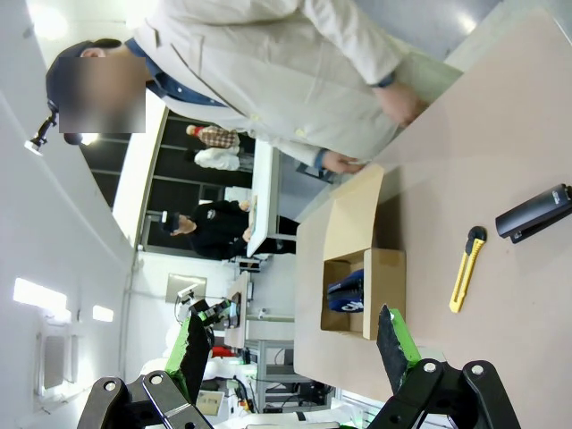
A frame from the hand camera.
<question>Could you estimate how much farther the spot at (155, 334) is from the camera than the spot at (251, 218) (feet)? A rough figure will do.</question>
<answer>10 ft</answer>
<question>In this picture, how far from the camera is the spot at (83, 279) (feet)? A rough figure will do.</question>
<answer>11 ft</answer>
<question>Please estimate how far the spot at (437, 383) lies from the spot at (273, 374). Use feet. A rough figure will do.</question>
<answer>8 ft</answer>
<question>For this image, determine the depth of the spot at (116, 265). Use feet. A rough figure will do.</question>
<answer>15 ft</answer>
<question>What's the camera's distance to the spot at (265, 51) (feet)? A rough figure will do.</question>
<answer>2 ft</answer>
<question>From the viewpoint of this shot, is the spot at (273, 374) under 10 ft away?</question>
<answer>yes</answer>
<question>Measure the spot at (83, 279) to the spot at (265, 51), straight line. Use feet. A rough figure will do.</question>
<answer>12 ft</answer>
